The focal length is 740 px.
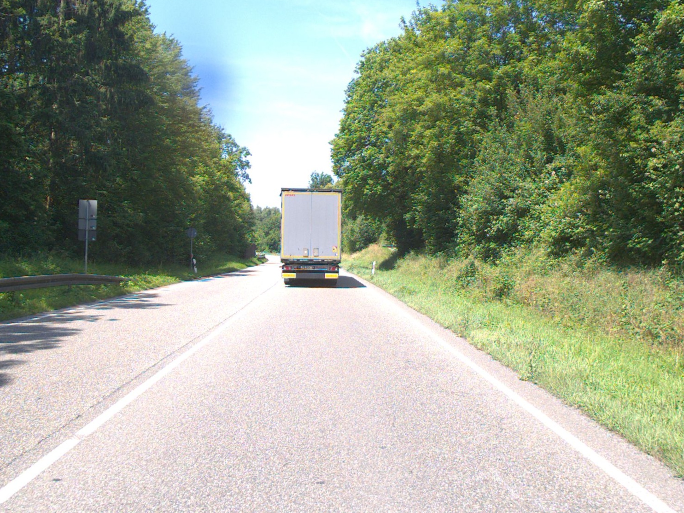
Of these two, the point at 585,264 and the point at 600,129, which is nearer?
the point at 600,129

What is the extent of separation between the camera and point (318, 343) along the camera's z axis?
1247cm

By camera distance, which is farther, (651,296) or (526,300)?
(526,300)

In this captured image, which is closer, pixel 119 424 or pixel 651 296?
pixel 119 424

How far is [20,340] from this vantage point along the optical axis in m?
12.7

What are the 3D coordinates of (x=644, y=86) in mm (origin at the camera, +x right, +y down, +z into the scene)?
(6330, -3388, 15555)

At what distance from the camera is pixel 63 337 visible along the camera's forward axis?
1300 cm

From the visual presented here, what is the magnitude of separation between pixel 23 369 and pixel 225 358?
267 cm

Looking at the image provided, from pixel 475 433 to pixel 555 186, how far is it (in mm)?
21587

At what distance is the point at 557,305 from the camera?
752 inches

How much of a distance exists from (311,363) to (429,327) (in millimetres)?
5923

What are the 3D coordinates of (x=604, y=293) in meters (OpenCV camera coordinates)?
(5.94, 0.80, 16.88)

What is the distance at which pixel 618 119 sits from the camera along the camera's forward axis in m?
18.5

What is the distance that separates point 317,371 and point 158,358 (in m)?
2.53

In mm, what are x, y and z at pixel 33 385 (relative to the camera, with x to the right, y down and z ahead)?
(-3482, 1393, 8419)

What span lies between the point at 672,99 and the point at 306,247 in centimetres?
1732

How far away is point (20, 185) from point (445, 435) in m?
27.8

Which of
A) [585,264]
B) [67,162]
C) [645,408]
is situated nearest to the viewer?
[645,408]

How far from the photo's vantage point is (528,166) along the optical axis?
2770 centimetres

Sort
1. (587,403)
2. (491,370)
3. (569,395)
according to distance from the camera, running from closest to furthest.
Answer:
(587,403) → (569,395) → (491,370)

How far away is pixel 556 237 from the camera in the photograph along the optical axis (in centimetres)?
2267

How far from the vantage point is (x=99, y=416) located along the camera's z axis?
22.2 ft

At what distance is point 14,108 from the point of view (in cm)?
2894
